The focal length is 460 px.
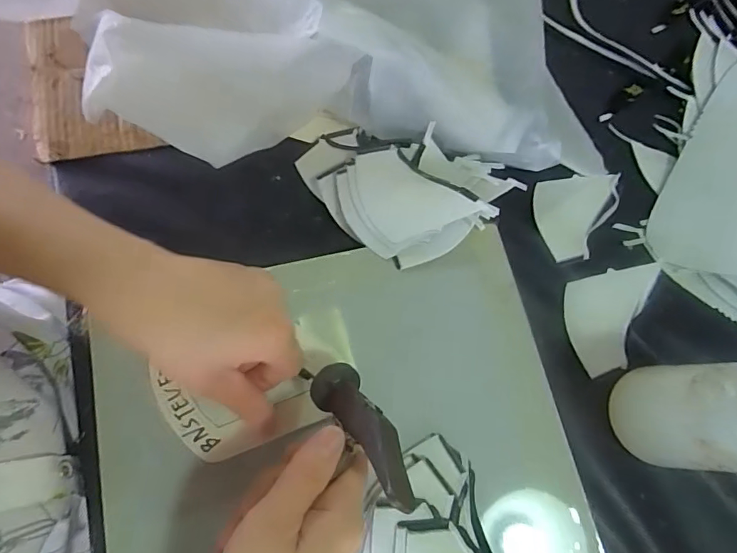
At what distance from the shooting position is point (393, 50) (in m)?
0.289

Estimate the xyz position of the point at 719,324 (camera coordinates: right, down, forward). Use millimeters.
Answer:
(268, 37, 353)

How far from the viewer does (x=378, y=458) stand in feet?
0.716

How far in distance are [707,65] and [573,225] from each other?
7.52 inches

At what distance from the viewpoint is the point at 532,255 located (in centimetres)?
35.7

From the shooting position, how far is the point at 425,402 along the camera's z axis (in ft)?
1.075

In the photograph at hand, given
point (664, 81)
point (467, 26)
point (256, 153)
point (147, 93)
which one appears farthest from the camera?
point (664, 81)

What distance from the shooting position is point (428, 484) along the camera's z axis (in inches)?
11.08

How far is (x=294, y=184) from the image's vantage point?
1.184 feet

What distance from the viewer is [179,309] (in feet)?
0.761

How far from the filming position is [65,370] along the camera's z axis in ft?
1.140

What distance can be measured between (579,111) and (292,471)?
366 mm

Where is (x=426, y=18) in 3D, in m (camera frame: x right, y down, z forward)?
(0.041, -0.180, 0.323)

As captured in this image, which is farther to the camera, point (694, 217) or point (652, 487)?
point (694, 217)

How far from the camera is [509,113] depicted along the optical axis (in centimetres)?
32.1

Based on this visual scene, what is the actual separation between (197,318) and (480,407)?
19.9 cm

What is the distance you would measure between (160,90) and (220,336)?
6.74 inches

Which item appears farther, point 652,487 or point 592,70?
point 592,70

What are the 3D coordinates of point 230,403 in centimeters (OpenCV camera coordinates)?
(-8.1, 7.5, 27.1)

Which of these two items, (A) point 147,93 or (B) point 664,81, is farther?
(B) point 664,81

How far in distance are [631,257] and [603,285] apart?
42 millimetres

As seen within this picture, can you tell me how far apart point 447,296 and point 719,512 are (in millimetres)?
236

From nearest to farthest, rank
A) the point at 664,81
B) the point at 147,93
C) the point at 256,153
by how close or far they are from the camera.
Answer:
1. the point at 147,93
2. the point at 256,153
3. the point at 664,81
